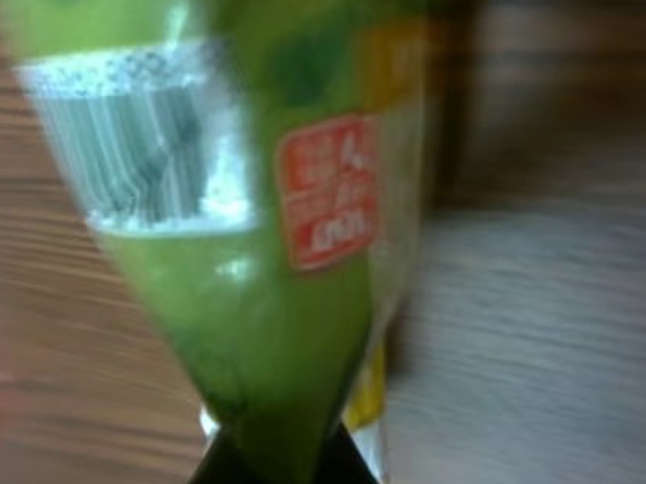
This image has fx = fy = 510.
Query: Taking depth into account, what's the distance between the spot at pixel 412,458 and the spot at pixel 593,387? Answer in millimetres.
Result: 53
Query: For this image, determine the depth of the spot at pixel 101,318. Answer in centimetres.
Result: 16.4
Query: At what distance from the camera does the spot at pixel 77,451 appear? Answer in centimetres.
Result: 20.6
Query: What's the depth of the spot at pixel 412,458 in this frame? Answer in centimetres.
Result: 14.9
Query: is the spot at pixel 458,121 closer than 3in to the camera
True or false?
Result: false
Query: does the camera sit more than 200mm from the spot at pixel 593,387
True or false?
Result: false
